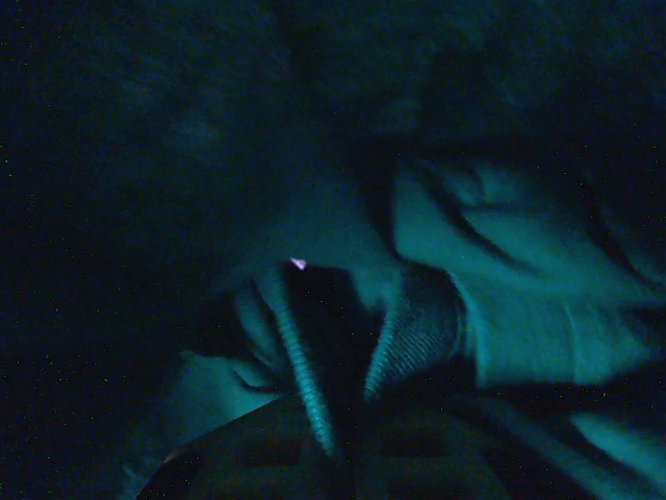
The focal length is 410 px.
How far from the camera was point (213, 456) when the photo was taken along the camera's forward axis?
0.06 metres

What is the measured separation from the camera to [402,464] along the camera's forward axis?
6.0 cm

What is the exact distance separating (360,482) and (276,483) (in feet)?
0.04

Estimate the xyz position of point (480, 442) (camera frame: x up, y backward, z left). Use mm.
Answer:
(-31, -65, -23)

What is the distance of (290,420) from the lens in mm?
74

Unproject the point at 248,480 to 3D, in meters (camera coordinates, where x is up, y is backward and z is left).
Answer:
(-0.033, -0.058, 0.013)

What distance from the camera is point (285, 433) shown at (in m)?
0.07

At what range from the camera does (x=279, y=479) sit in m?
0.06

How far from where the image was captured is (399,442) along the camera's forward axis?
69 mm

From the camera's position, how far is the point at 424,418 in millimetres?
73

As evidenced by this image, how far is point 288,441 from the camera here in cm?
6.9

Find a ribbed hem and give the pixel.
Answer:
(297, 359)
